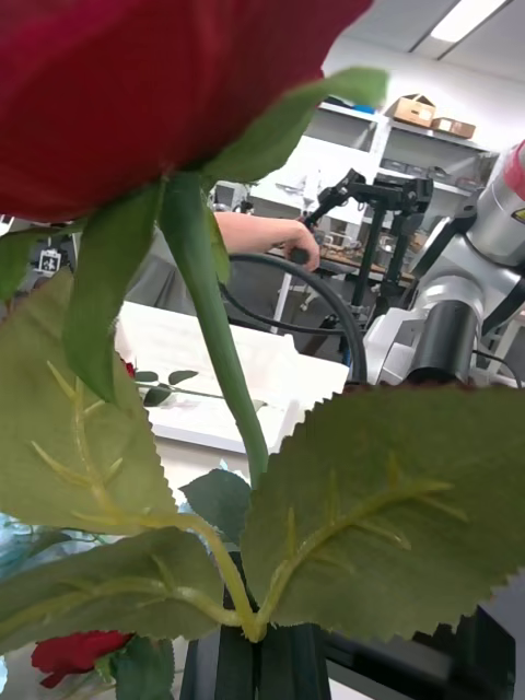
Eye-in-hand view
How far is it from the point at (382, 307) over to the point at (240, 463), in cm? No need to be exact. 73 cm
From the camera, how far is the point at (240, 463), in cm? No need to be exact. 64 cm
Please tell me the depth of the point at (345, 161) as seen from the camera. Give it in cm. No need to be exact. 277 cm
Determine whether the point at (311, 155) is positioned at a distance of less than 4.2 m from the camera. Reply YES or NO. YES
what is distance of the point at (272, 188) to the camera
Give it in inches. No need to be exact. 112 in
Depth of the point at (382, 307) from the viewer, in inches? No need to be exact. 47 in
